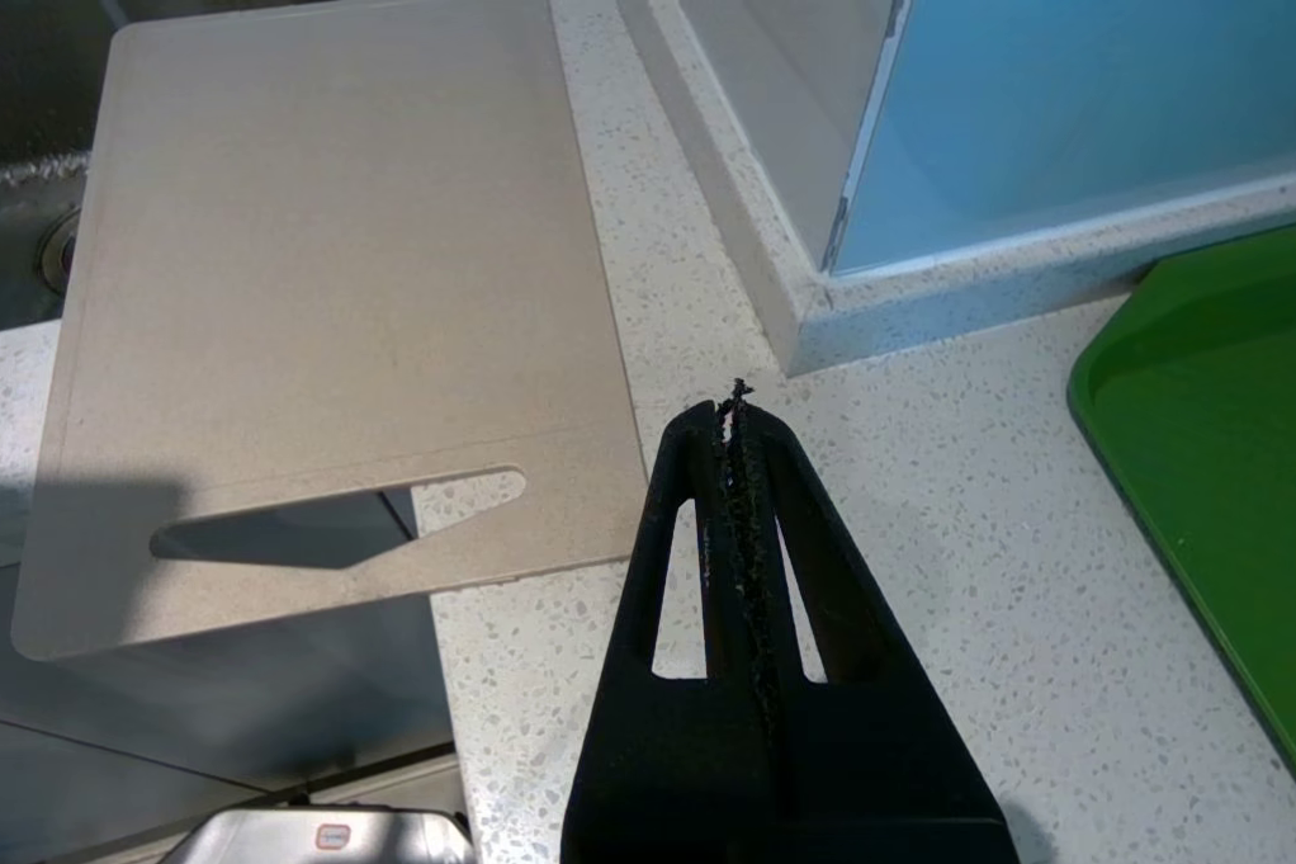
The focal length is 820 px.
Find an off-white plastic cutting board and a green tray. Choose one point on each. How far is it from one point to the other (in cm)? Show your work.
Off-white plastic cutting board: pixel (337, 334), depth ≈ 39.0 cm
Green tray: pixel (1262, 388), depth ≈ 36.2 cm
Gap in the image plane ≈ 42.5 cm
Depth gap = 39.0 − 36.2 = 2.8 cm
Total distance = √(gap in the image plane² + depth gap²) = √(42.5² + 2.8²) = 42.6 cm
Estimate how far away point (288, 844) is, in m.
0.894
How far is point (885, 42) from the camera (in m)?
0.247
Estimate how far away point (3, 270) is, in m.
0.740
